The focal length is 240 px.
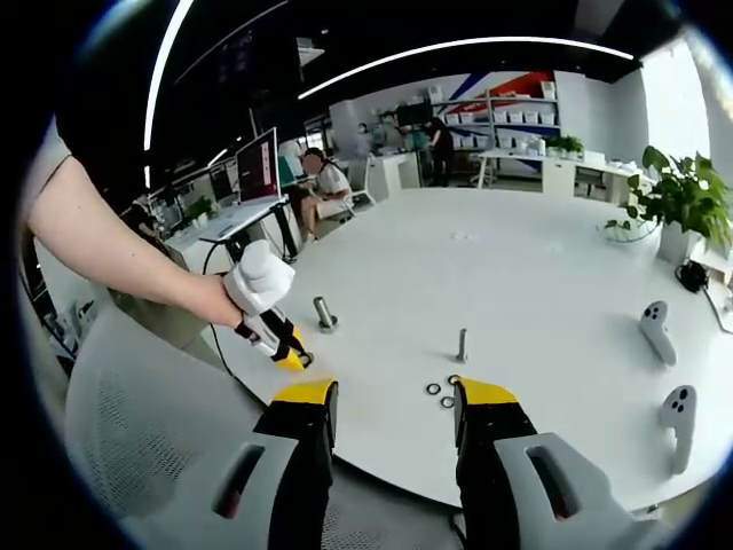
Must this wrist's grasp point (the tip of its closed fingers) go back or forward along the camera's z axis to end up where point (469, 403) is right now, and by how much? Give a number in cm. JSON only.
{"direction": "back", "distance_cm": 4.4}

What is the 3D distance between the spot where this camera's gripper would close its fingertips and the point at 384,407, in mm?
182

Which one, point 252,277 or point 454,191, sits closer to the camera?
point 252,277

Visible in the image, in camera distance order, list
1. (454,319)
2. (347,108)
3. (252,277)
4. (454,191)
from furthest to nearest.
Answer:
(347,108) → (454,191) → (454,319) → (252,277)

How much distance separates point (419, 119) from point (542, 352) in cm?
457.9

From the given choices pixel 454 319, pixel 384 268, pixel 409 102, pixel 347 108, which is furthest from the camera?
pixel 347 108

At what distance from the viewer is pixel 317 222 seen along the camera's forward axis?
8.952ft

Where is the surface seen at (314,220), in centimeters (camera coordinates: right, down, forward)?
(-80.3, -62.3, 259.2)

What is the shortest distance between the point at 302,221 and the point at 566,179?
122.85 inches

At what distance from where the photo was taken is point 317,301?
383mm

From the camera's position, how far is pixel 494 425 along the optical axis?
67mm

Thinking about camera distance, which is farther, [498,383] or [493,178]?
[493,178]

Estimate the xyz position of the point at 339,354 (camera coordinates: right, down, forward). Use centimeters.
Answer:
(-7.3, 12.4, 36.3)

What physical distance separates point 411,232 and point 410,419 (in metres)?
0.576

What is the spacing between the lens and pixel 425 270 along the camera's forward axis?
52.7 centimetres

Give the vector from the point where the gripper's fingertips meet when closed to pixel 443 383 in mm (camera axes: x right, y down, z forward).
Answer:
(64, 84, 160)

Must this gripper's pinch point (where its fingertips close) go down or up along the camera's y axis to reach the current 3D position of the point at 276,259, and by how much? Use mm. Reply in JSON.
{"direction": "up", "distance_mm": 75}

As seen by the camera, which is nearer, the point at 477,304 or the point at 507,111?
the point at 477,304

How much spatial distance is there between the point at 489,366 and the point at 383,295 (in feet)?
0.829

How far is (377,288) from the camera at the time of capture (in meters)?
0.506

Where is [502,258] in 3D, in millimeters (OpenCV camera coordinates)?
(268, -41, 514)

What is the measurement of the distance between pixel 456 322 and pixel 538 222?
523mm

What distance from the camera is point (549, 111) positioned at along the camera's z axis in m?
3.405

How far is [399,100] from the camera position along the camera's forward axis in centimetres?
505.0

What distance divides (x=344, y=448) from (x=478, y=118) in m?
6.127

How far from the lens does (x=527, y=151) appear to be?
250.4 centimetres

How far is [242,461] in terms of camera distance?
1.76 inches
